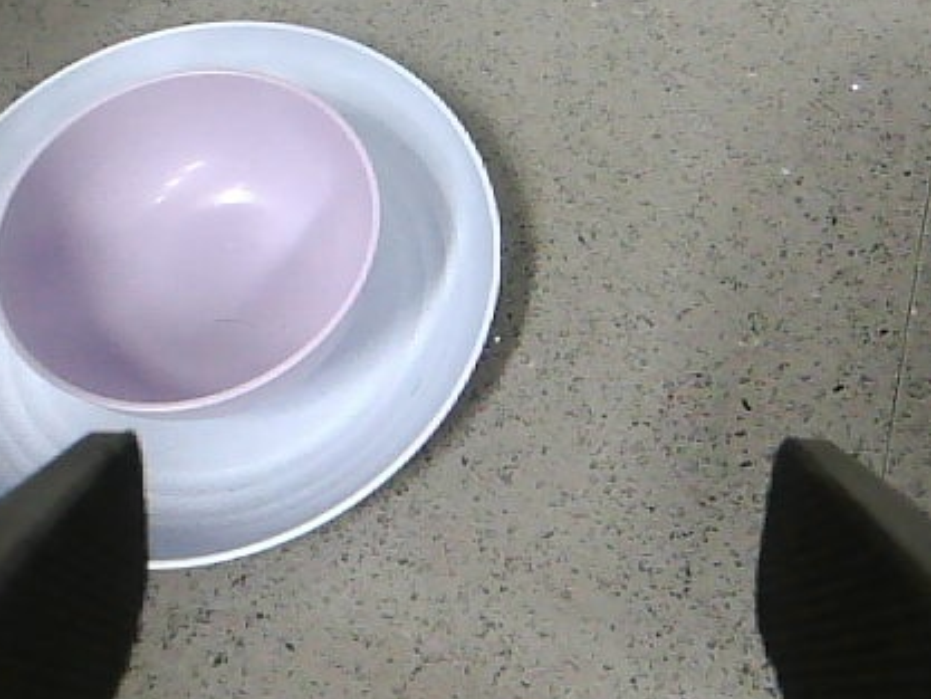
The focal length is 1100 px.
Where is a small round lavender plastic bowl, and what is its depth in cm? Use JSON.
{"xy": [188, 235], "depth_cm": 42.2}
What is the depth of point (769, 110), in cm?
45.0
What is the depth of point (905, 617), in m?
0.089
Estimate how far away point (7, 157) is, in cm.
43.6
